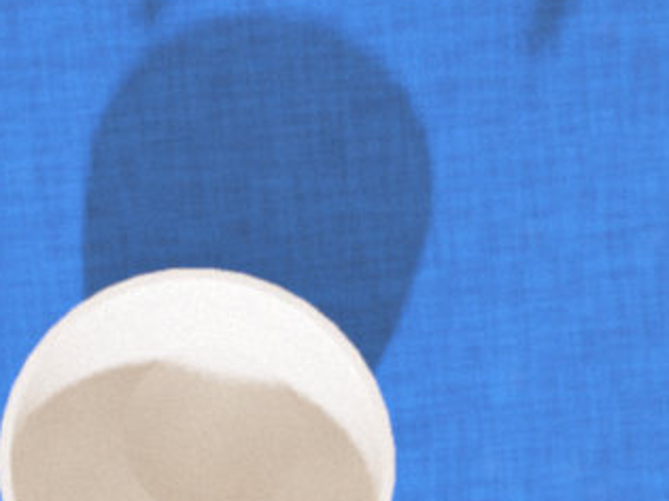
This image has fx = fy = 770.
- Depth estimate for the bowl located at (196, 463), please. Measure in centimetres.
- 24.8 cm
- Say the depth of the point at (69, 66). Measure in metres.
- 0.252 m
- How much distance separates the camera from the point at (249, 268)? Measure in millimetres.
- 254 mm
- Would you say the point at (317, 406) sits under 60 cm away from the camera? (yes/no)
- yes
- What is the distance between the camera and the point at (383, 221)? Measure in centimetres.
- 25.7 cm
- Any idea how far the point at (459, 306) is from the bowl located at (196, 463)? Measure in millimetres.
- 102 mm
